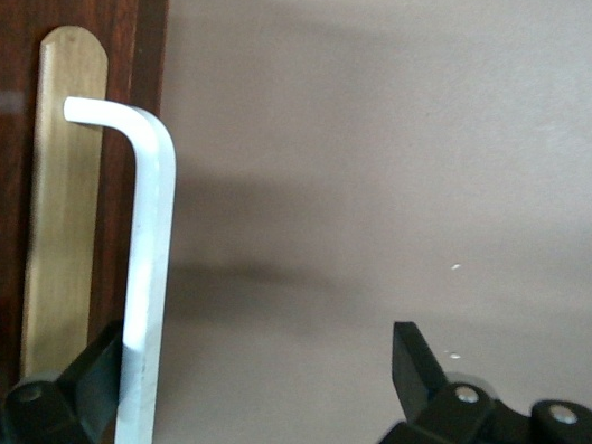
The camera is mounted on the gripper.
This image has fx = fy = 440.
[request] Check whether the white U-shaped handle lies right of the TCP. Answer yes or no.
[reply] no
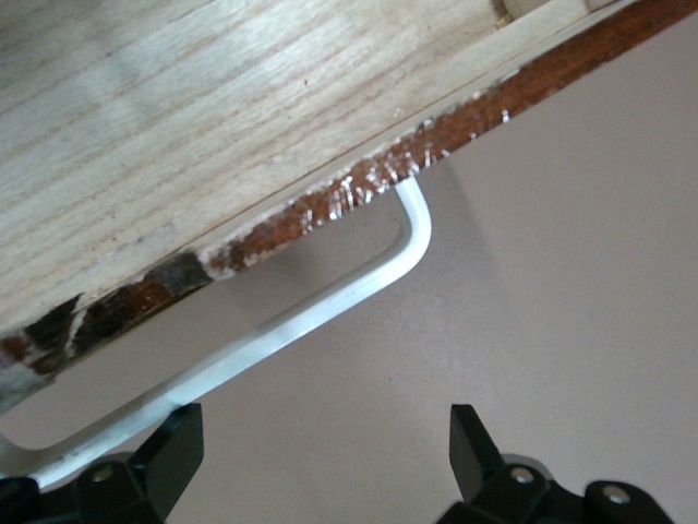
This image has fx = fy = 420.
[request] Check whether the handle lies right of the TCP. Answer yes or no.
[reply] no
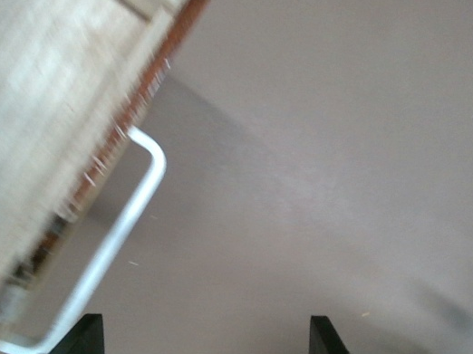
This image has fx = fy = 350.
[request] Check whether the white handle lies right of the TCP. Answer yes or no.
[reply] no
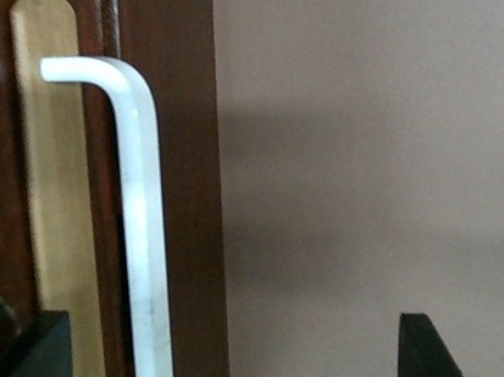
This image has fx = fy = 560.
[request] Check whether the white U-shaped handle lies right of the TCP. Answer yes or no.
[reply] no
